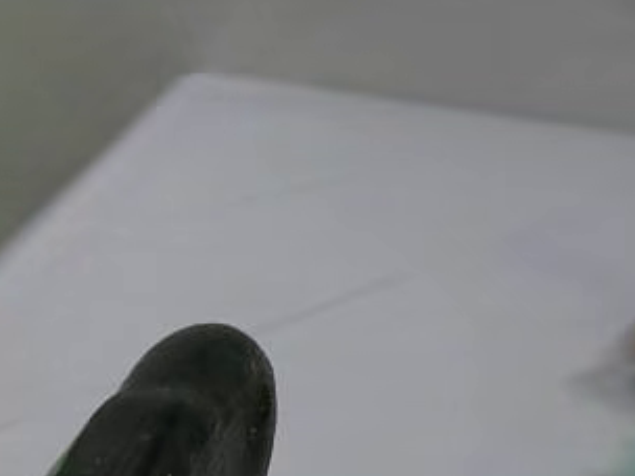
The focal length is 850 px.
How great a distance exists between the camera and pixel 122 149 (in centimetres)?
58.1

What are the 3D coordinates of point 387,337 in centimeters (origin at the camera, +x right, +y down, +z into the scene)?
(2.8, 3.9, 33.4)

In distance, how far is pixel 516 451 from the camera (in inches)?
10.42

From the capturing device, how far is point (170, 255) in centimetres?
39.0

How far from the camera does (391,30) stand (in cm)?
88.6

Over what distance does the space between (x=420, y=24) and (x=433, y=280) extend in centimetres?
54.7

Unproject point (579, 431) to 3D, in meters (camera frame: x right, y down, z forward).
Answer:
(0.090, 0.066, 0.280)

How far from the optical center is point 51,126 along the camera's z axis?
93.8cm

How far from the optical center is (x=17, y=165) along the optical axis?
0.95 metres

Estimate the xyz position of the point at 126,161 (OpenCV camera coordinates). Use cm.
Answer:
(-11.2, -4.4, 53.1)

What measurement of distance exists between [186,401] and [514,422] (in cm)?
22.2

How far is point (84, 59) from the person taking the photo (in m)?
0.92

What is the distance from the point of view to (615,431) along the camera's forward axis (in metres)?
0.28

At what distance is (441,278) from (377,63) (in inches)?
21.12

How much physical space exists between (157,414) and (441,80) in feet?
2.79

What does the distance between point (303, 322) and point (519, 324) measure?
93 millimetres

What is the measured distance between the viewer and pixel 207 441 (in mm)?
76
